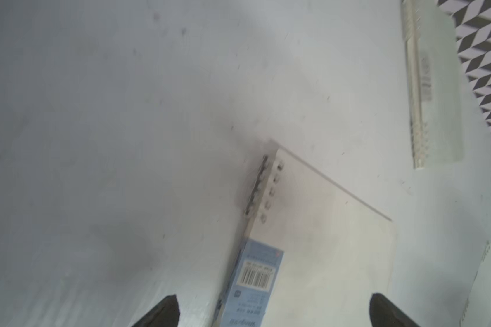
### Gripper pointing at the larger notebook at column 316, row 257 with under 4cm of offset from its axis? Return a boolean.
false

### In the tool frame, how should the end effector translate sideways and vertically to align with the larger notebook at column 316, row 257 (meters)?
You'd move 0.051m to the right and 0.047m down.

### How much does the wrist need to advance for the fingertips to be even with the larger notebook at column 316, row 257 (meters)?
About 0.068m, forward only.

